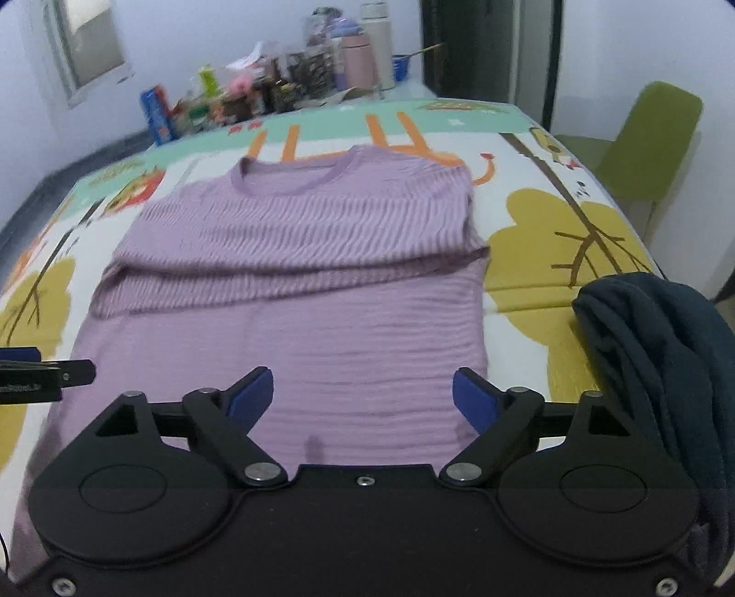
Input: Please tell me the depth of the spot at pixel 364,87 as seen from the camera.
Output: 73.6 cm.
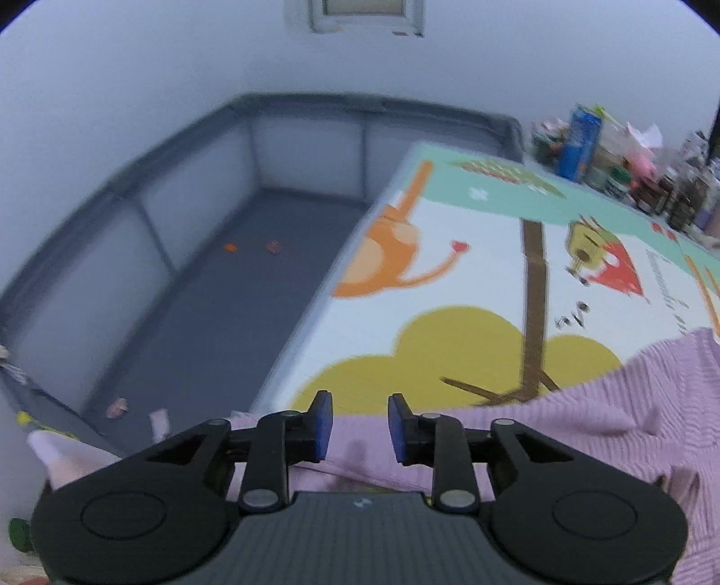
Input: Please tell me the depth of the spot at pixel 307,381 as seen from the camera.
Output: 29.5 cm.
